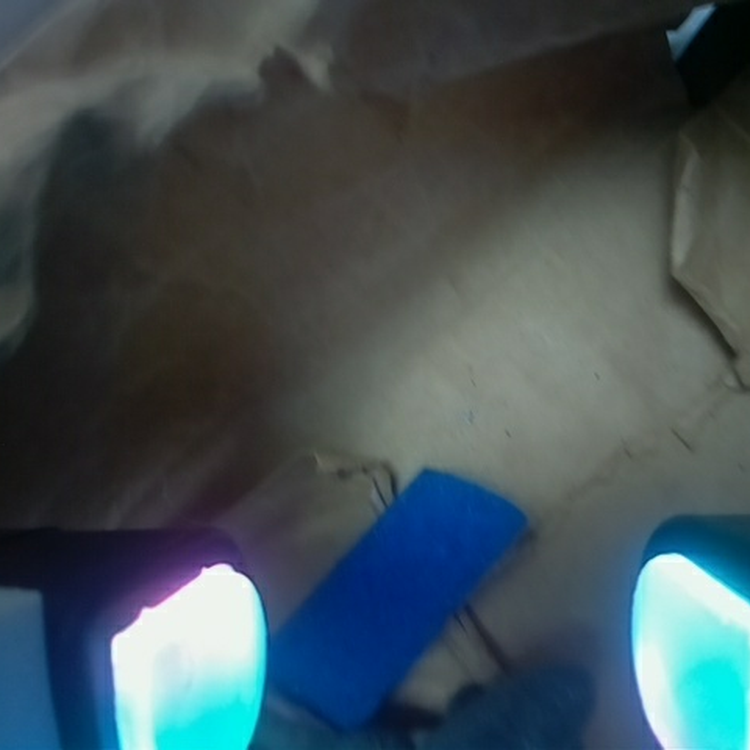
Question: Can u tell how long the blue sponge is
Answer in metres. Return JSON.
Answer: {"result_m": 0.069}

Question: How much jaw opening does the blue sponge require (metres)? Return JSON.
Answer: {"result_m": 0.029}

